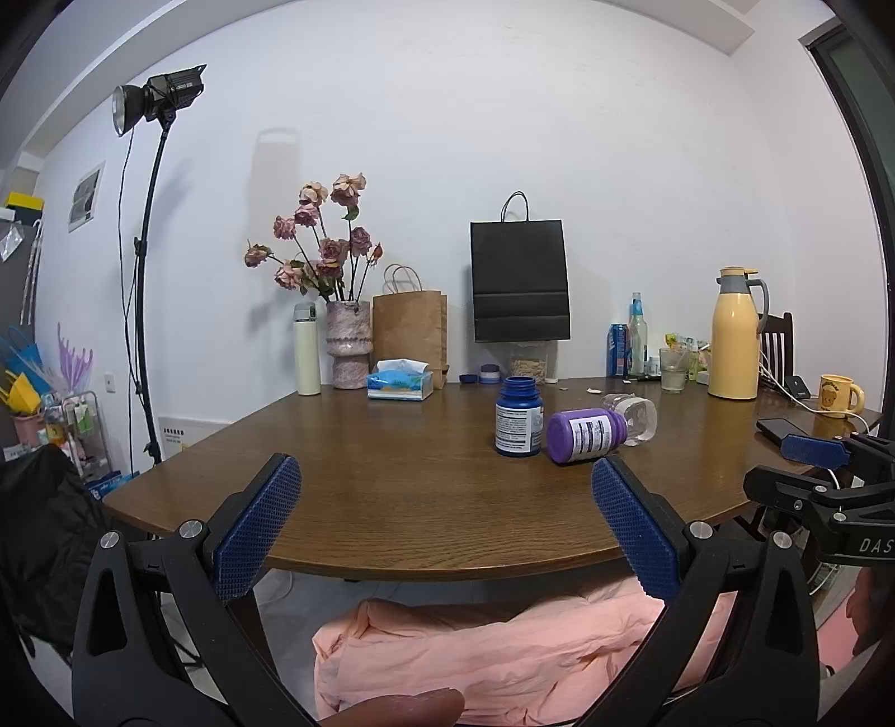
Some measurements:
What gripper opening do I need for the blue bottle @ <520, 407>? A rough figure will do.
6 centimeters
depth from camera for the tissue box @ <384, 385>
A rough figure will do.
78 centimeters
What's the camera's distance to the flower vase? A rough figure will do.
89 centimeters
